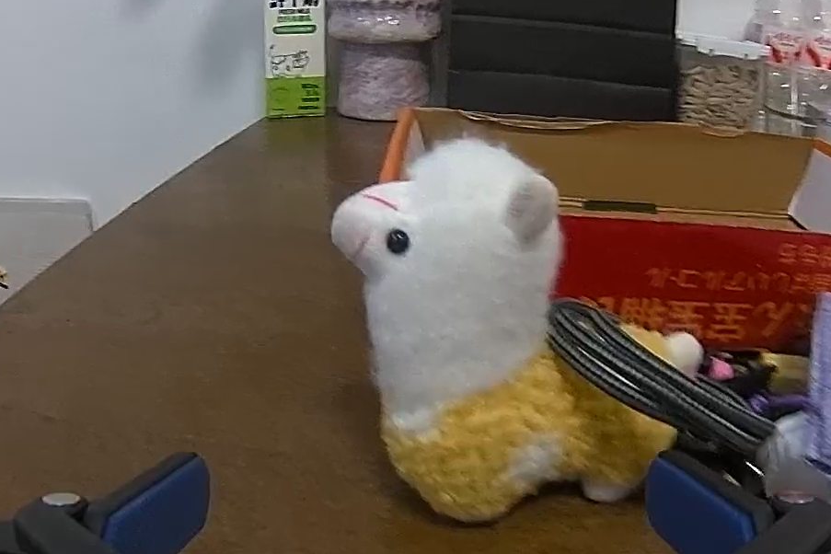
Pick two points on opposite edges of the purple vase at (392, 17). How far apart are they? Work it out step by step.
Actual span: about 12.9 cm
Endpoints: (328, 17), (441, 17)
Apparent span = 441 - 328 = 113 px
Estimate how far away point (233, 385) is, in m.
0.294
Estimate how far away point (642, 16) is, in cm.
69.3
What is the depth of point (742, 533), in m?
0.097
